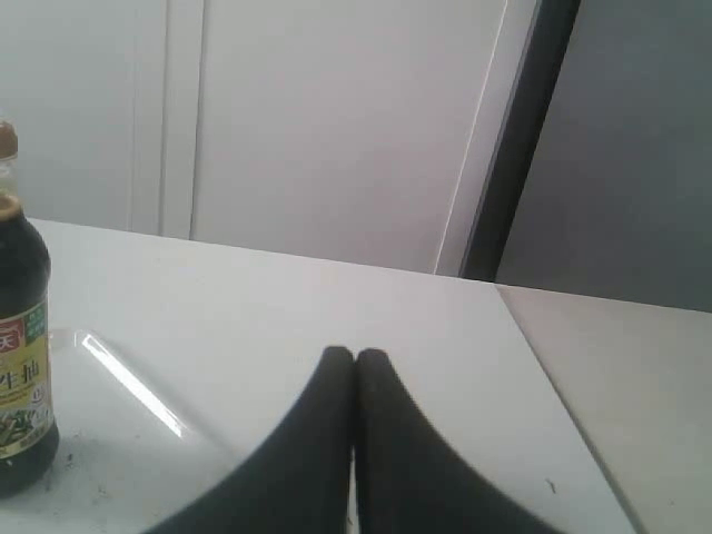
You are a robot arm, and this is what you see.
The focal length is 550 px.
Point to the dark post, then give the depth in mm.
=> [521, 134], 1089 mm
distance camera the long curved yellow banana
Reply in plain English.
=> This photo doesn't show any long curved yellow banana.
